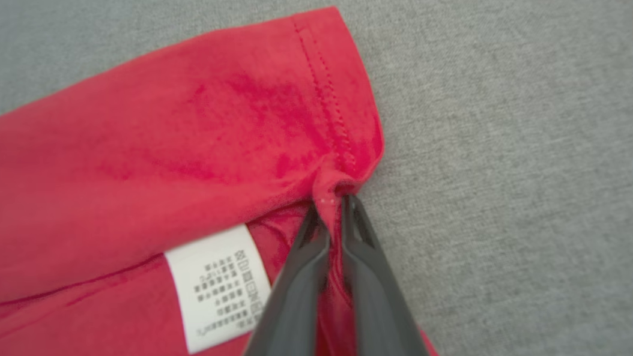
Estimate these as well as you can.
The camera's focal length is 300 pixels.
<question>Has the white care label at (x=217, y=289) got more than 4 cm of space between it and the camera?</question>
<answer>Yes.</answer>
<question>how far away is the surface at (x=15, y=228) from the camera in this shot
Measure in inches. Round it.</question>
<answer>4 in.</answer>
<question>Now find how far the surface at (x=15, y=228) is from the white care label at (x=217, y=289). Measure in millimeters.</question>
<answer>78 mm.</answer>
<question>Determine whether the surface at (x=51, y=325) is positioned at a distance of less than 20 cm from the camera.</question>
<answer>Yes.</answer>
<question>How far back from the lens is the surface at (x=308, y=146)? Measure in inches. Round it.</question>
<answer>4 in.</answer>
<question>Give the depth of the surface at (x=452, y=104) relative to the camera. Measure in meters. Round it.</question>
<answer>0.10 m.</answer>
